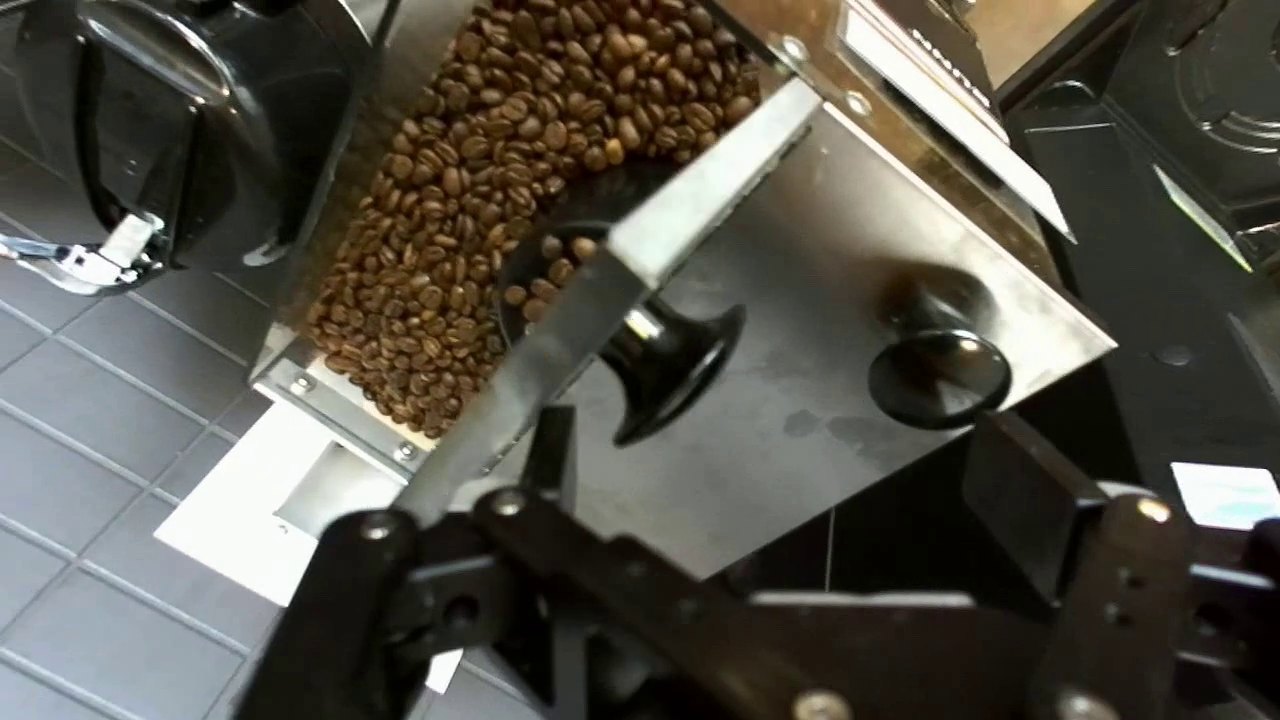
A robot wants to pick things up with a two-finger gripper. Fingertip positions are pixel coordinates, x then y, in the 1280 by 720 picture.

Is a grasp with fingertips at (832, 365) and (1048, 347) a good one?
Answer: Yes

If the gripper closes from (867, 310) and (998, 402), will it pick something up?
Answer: Yes

